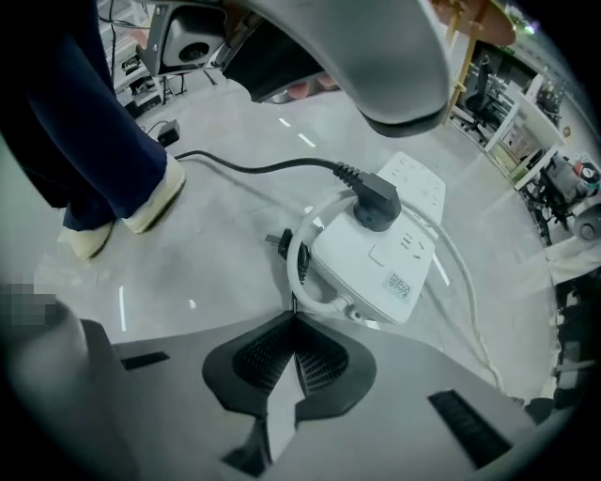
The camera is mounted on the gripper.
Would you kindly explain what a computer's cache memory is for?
It keeps frequently used data close to the processor so that it can be reached more quickly.
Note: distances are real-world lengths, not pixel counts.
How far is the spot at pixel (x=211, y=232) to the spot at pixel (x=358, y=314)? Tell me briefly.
Approximately 16.1 centimeters.
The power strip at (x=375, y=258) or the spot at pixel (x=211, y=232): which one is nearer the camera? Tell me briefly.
Looks like the power strip at (x=375, y=258).
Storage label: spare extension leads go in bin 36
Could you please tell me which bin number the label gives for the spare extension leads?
Bin 36
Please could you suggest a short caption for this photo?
Gripper above a plugged-in power strip
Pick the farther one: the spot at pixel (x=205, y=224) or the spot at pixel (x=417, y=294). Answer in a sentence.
The spot at pixel (x=205, y=224) is more distant.
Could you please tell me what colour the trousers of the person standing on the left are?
Dark navy blue
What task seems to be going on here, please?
Handling a plug or cable at a power strip
